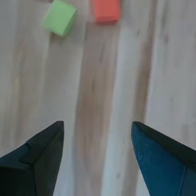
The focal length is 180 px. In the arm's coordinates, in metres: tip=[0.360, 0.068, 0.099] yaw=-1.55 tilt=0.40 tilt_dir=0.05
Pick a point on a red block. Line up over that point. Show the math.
Red block: pixel (105, 10)
Where the gripper would land: (94, 119)
Error right in the picture ≈ 0.014 m
Error up in the picture ≈ 0.133 m
Picture right, in the arm's axes = (cos(yaw), sin(yaw)) = (cos(-1.55), sin(-1.55)) = (0.021, -1.000)
Picture up, in the arm's axes = (-sin(yaw), cos(yaw)) = (1.000, 0.021)
Move = error right × picture right + error up × picture up = 0.014 × (0.021, -1.000) + 0.133 × (1.000, 0.021) = (0.133, -0.011) m
Goal = tip + move = (0.360, 0.068) + (0.133, -0.011) = (0.493, 0.057) m
Length of the move = √(0.133² + (-0.011)²) = 0.133 m
Lined up before moving (within 0.02 m)? 0.133 ≥ 0.02, so no
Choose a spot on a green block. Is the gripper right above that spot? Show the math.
Green block: pixel (60, 17)
Where the gripper would land: (94, 119)
Error right in the picture ≈ -0.040 m
Error up in the picture ≈ 0.122 m
Picture right, in the arm's axes = (cos(yaw), sin(yaw)) = (cos(-1.55), sin(-1.55)) = (0.021, -1.000)
Picture up, in the arm's axes = (-sin(yaw), cos(yaw)) = (1.000, 0.021)
Move = error right × picture right + error up × picture up = -0.040 × (0.021, -1.000) + 0.122 × (1.000, 0.021) = (0.121, 0.043) m
Goal = tip + move = (0.360, 0.068) + (0.121, 0.043) = (0.481, 0.111) m
Length of the move = √(0.121² + 0.043²) = 0.128 m
Lined up (within 0.02 m)? 0.128 ≥ 0.02, so no
